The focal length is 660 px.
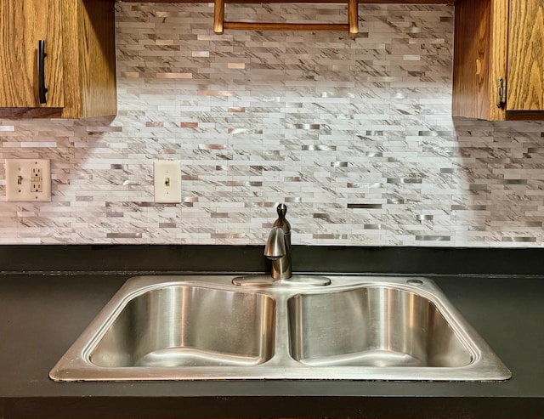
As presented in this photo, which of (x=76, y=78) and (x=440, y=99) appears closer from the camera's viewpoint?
(x=76, y=78)

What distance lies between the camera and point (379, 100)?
1719 mm

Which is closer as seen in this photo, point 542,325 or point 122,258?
point 542,325

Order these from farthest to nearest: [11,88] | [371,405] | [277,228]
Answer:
[277,228], [11,88], [371,405]

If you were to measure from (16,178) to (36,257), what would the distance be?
0.22m

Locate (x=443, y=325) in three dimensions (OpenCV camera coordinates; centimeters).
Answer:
(38, 26, 147)

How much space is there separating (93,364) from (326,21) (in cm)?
102

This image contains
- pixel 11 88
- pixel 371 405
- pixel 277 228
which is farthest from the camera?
pixel 277 228

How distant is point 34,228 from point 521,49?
4.16 ft

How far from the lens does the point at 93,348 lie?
4.24ft

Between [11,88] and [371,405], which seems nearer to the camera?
[371,405]

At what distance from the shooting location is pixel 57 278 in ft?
5.71

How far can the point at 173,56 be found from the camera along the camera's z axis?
171 cm

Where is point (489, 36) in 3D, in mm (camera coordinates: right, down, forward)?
(456, -363, 1395)

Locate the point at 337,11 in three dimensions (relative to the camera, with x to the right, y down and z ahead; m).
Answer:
(0.17, -0.51, 1.70)

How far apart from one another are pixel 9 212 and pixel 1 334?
0.47 m

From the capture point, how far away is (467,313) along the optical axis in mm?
1504

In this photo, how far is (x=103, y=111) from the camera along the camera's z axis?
62.4 inches

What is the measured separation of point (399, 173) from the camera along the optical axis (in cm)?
174

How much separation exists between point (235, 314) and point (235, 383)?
1.68ft

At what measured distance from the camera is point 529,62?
1355 millimetres

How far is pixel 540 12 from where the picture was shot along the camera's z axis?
1343 mm

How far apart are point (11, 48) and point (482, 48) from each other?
998 mm
